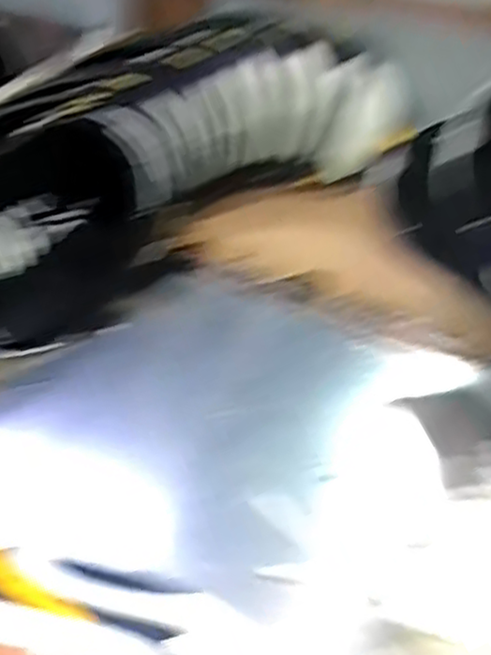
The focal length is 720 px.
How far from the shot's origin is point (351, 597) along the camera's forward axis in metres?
0.420

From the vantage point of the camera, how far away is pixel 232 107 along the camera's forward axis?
2.184 feet

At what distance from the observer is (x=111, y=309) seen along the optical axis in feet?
2.158

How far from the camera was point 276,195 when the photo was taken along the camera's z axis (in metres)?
0.741

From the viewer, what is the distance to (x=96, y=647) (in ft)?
1.145

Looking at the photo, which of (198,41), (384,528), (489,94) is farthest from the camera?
(198,41)

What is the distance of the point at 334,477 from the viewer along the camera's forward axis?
0.506m

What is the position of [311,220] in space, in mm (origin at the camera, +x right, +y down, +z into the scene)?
(63, -103, 720)

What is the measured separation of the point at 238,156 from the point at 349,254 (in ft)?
0.459

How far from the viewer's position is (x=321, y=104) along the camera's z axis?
70.4 centimetres

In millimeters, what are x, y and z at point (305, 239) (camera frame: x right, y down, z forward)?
(56, -83, 699)

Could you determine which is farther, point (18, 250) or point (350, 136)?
point (350, 136)

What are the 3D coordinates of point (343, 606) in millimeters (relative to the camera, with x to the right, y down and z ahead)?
(57, 163, 417)

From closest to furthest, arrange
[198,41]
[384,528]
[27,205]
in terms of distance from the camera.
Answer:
[384,528]
[27,205]
[198,41]

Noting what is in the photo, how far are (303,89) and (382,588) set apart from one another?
46.0 centimetres

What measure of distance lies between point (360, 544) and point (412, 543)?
3.1cm

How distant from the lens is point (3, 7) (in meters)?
0.877

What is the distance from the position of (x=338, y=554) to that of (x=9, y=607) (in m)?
0.203

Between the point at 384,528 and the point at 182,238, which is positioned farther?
the point at 182,238

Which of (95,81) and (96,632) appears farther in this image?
(95,81)

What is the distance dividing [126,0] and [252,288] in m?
0.377

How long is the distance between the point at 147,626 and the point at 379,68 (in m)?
0.540

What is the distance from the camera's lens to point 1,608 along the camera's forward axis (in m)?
0.345
